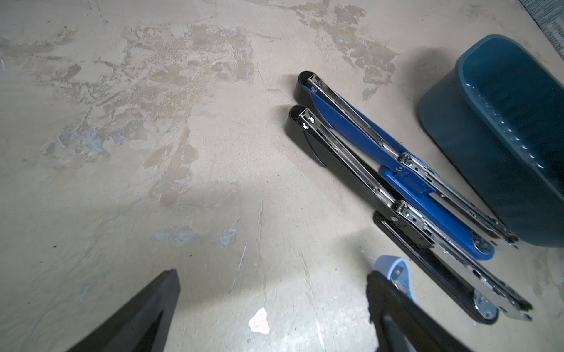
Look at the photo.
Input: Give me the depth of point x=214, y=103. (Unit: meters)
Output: 0.217 m, roughly.
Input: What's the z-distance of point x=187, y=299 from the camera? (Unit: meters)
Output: The depth is 0.159 m.
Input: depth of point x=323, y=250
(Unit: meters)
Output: That's 0.193 m.
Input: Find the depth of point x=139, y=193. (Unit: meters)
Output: Roughly 0.175 m.
